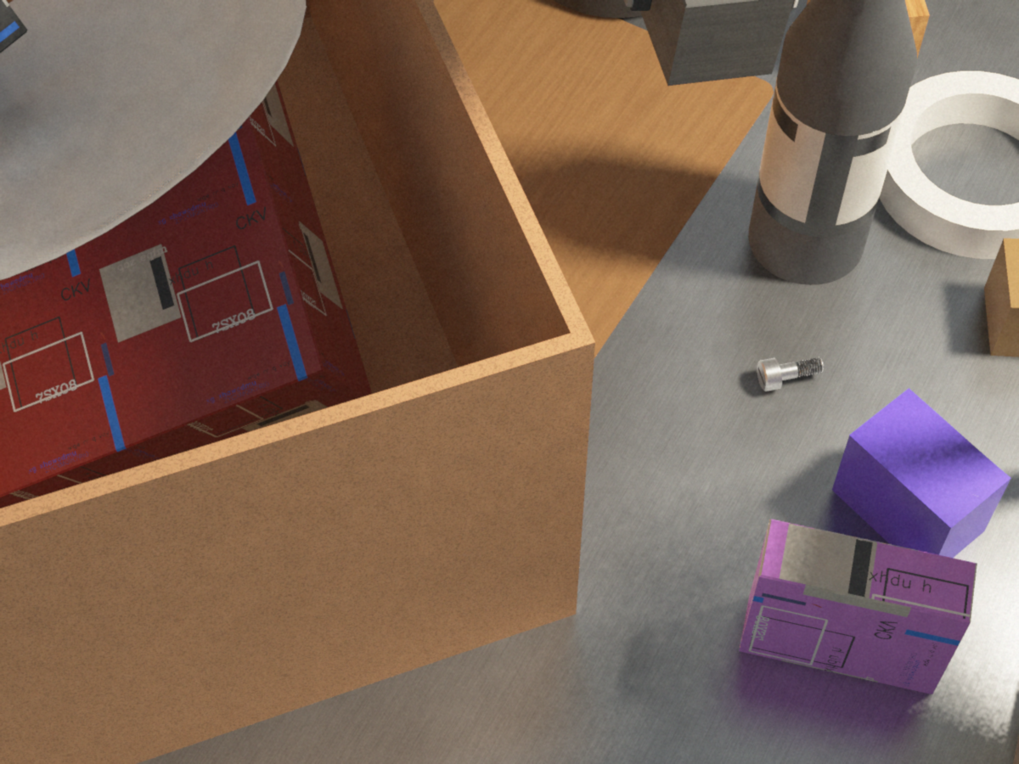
Query: Is the gap between the camera and the block at (919,479) smaller than 0.3 m? Reply YES or NO.
Result: NO
Query: What's the z-distance of the surface at (982,82) from the camera?
Result: ~0.917 m
Query: How far into the scene is the bolt at (785,371), counting from the camera?
Result: ~0.834 m
Query: Let me know the depth of the box at (858,606).
Result: ~0.704 m
Query: The surface at (928,434) — depth?
Result: ~0.769 m
Query: Is the surface at (699,559) nearer the camera than the surface at (303,143), or is it the reverse?
Result: the surface at (699,559)
